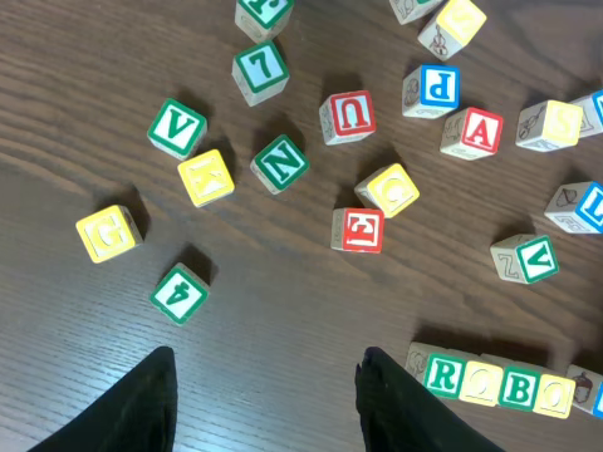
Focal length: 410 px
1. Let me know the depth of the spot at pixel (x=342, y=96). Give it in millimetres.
I'd estimate 291 millimetres.
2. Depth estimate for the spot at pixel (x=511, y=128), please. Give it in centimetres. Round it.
It's roughly 35 centimetres from the lens.
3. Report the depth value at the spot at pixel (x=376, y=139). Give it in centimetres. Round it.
Its depth is about 33 centimetres.
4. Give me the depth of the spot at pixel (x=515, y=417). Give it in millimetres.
I'd say 351 millimetres.
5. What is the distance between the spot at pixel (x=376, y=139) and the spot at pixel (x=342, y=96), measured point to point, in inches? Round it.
Somewhere around 2 inches.
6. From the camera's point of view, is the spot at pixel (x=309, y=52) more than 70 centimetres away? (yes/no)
no
